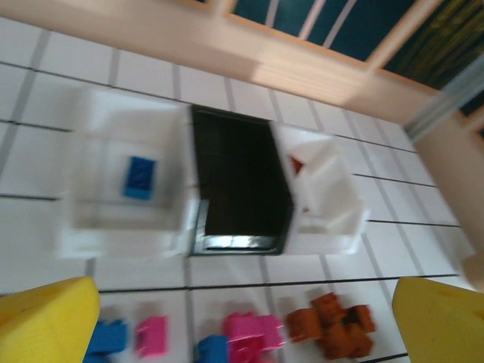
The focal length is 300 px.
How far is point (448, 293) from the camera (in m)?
0.078
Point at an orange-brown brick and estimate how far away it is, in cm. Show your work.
Pixel: (305, 328)
Edges: (288, 328), (318, 322)
Apparent size = sqrt((318 - 288)^2 + (328 - 322)^2) = 31 px
Real size ≈ 3.6 cm
Distance from the camera = focal length * real size / apparent size = 300 * 3.6 / 31 = 34.8 cm
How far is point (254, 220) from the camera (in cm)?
41.1
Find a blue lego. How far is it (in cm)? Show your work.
Pixel: (138, 185)
Edges: (136, 198), (144, 158)
Apparent size = sqrt((144 - 136)^2 + (198 - 158)^2) = 41 px
Real size ≈ 5.1 cm
Distance from the camera = focal length * real size / apparent size = 300 * 5.1 / 41 = 37.3 cm
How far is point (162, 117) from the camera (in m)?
0.370
